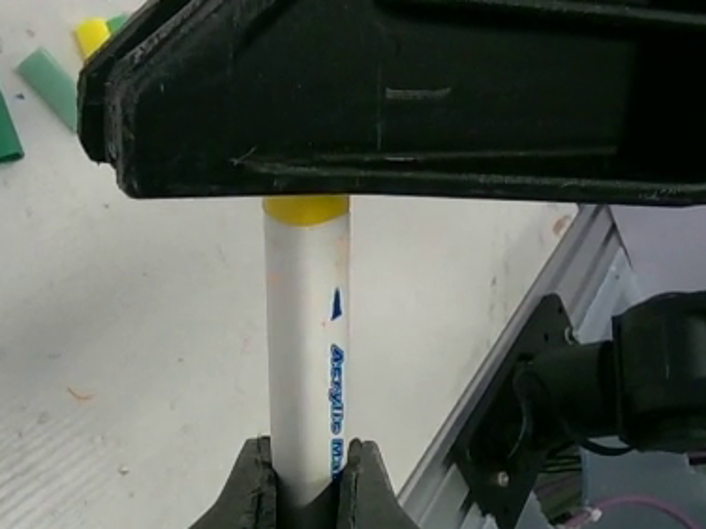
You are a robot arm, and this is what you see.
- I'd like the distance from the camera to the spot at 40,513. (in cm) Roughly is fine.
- 24 cm
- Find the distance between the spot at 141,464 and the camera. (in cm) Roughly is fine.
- 27 cm
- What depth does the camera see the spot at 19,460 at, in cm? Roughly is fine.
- 24 cm
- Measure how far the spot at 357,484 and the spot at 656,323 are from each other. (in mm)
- 353 mm
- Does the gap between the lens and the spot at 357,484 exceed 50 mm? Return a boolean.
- true
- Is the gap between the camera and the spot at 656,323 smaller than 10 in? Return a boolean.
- false
